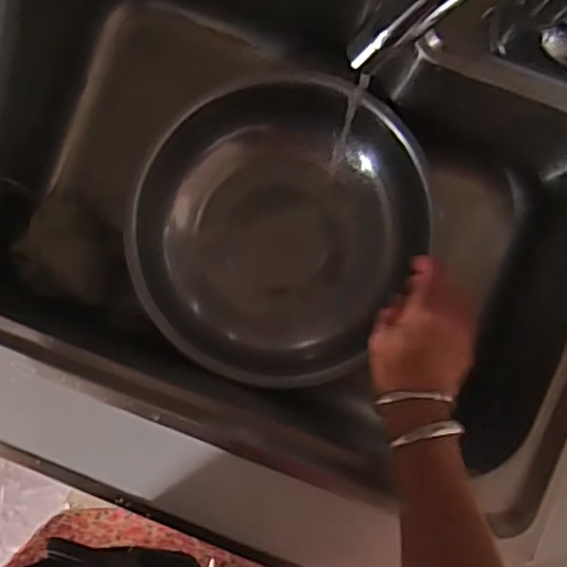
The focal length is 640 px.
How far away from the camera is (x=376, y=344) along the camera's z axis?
0.52 metres

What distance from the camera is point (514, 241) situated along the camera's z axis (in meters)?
0.65

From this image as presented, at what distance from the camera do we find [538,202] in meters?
0.62

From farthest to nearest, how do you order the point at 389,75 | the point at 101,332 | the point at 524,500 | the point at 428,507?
the point at 101,332, the point at 389,75, the point at 524,500, the point at 428,507

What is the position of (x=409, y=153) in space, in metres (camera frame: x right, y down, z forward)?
(0.115, -0.120, 0.624)

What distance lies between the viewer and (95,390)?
0.51 meters

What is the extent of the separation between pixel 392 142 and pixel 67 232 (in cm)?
32.3

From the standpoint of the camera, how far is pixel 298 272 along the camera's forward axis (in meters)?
0.70

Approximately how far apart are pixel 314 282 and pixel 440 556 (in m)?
0.34

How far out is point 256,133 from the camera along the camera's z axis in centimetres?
66.3

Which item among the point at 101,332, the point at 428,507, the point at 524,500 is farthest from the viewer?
the point at 101,332

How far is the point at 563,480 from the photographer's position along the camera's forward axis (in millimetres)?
514

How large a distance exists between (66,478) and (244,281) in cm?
28.8

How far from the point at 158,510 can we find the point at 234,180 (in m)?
0.34

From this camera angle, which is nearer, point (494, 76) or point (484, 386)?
point (494, 76)

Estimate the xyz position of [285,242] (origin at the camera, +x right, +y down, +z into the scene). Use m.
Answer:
(0.001, -0.043, 0.696)

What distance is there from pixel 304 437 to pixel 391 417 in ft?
0.31

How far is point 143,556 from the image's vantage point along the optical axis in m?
0.43

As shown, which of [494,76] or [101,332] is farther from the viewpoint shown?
[101,332]

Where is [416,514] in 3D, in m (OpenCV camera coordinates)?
(0.088, 0.157, 0.437)

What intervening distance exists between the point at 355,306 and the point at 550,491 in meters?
0.25

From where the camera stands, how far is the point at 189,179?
661 mm
